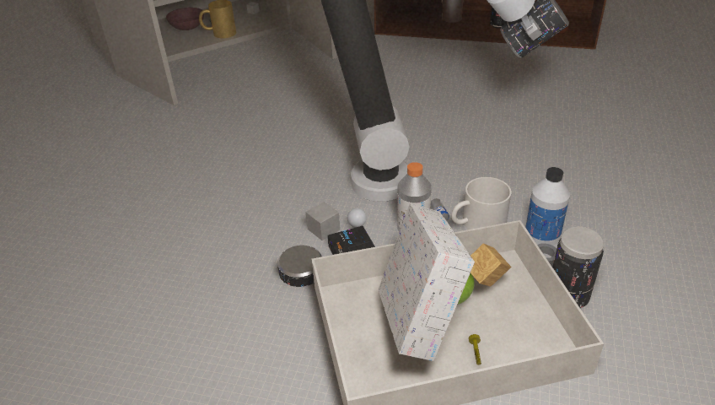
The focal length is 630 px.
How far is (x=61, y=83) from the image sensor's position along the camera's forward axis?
1.838m

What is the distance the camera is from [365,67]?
118.0cm

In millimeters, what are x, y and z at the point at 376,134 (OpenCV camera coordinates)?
(38, -136, 1257)

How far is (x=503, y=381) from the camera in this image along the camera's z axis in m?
0.952

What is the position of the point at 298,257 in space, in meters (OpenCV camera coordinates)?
(-0.111, 0.104, 1.179)

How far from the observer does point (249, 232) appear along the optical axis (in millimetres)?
1294

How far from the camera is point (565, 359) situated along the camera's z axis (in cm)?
95.2

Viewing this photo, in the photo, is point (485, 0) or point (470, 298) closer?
point (470, 298)

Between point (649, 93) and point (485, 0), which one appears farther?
point (485, 0)

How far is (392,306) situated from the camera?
3.348ft

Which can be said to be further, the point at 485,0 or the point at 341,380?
the point at 485,0

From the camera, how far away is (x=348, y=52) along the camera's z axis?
3.808ft

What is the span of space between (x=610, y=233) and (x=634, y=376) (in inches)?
13.59

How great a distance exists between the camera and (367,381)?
0.998m

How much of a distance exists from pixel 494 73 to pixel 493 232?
2.492 ft

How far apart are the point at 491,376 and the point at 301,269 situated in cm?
39.9

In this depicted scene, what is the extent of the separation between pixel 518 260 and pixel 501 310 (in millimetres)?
135

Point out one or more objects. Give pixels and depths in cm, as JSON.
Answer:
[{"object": "cube", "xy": [323, 220], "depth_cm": 124.0}, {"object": "box", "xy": [423, 282], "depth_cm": 91.1}, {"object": "can", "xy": [298, 266], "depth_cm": 116.2}, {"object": "block", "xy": [488, 265], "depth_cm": 106.7}]
